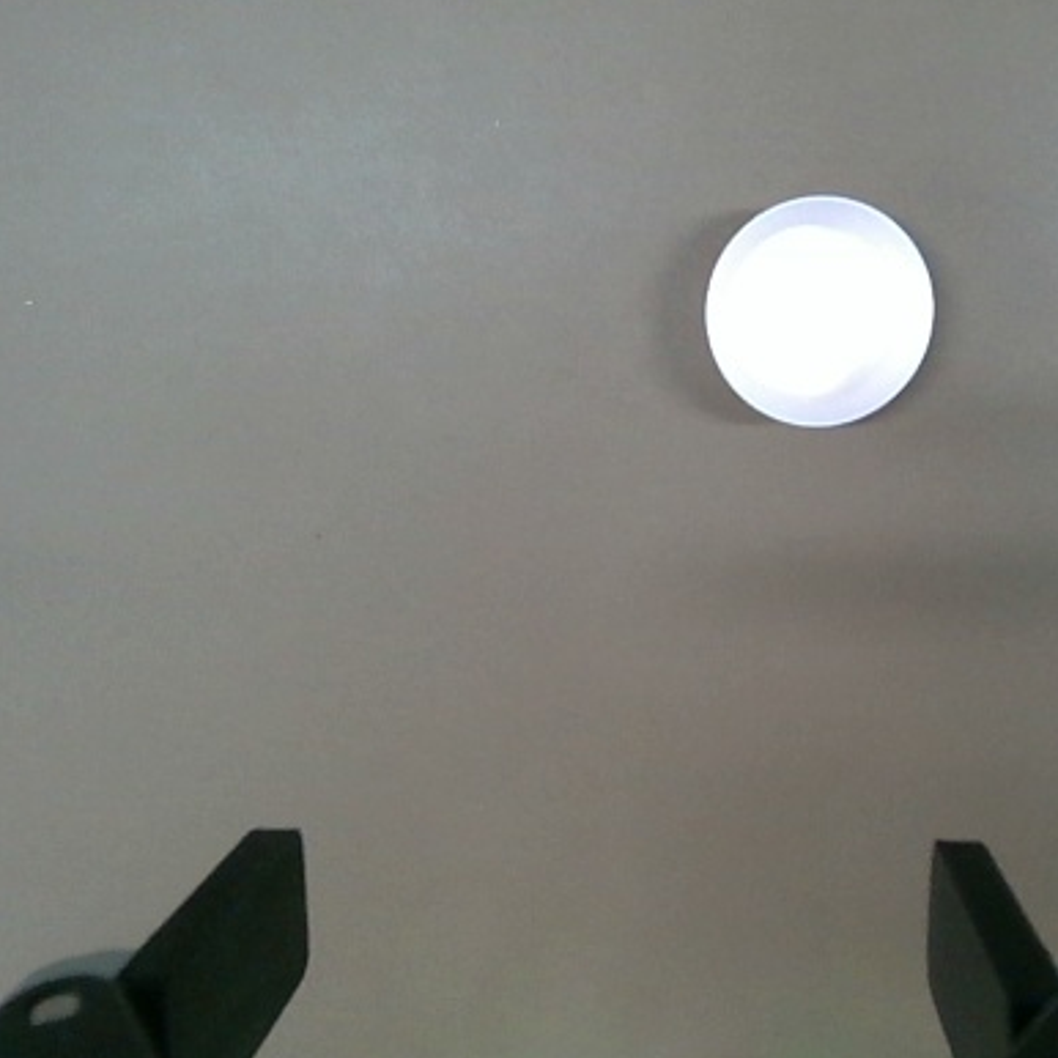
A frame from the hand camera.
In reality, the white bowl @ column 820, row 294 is 123 millimetres wide.
